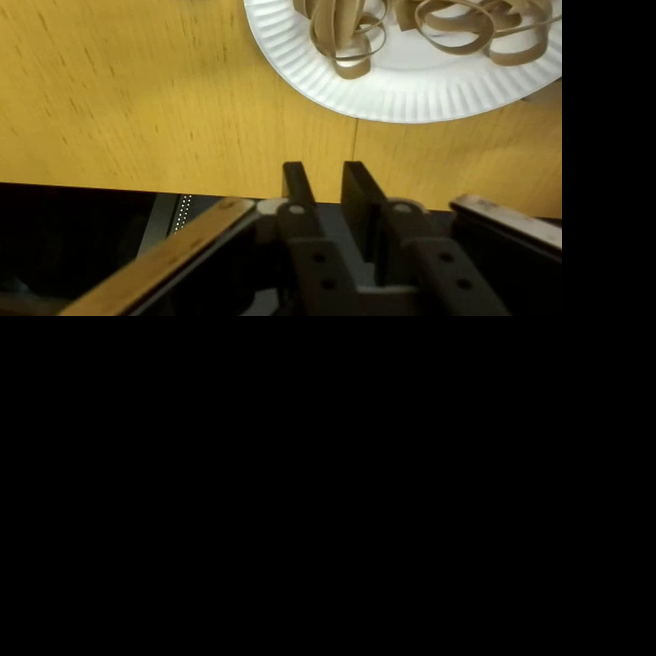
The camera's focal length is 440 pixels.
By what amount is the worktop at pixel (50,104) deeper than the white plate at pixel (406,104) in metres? about 0.070 m
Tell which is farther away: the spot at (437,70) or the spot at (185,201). the spot at (185,201)
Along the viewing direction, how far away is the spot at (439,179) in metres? about 0.428 m
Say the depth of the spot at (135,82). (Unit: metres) about 0.374 m
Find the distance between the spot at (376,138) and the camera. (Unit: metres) about 0.393 m
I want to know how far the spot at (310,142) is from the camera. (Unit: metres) about 0.410 m
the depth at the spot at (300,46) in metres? about 0.315 m
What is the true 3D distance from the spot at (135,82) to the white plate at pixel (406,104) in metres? about 0.228 m
